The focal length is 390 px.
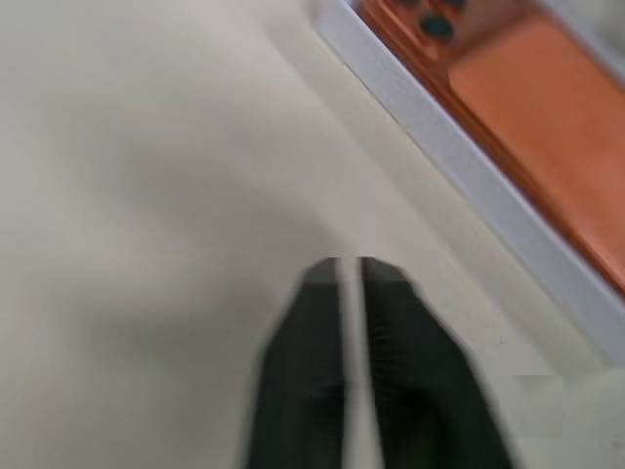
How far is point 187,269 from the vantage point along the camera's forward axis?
11.7cm

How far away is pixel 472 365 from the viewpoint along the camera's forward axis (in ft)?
0.22

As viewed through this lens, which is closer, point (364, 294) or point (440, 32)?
point (364, 294)

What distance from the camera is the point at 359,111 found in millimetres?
158

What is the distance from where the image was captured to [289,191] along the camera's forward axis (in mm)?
138

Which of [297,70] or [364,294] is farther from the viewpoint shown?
[297,70]

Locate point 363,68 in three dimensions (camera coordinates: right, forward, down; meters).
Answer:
(0.021, 0.156, -0.068)

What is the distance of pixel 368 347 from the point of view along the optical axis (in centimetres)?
7.8

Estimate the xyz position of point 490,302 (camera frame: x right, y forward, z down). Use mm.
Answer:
(65, 139, 24)

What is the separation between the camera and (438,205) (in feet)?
0.49

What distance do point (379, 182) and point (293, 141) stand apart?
36 mm

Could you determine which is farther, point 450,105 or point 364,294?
point 450,105

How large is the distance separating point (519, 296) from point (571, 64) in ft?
0.31

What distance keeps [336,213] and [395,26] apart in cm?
7.4

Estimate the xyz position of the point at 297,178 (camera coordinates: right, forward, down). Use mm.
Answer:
(-6, 141, -21)

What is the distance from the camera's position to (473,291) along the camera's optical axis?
139 mm

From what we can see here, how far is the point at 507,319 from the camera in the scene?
0.453 feet

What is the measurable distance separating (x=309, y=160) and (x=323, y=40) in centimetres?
6.0

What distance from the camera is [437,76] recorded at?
140mm

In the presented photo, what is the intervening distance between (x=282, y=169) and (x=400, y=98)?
0.179 ft

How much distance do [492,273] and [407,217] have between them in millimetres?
38
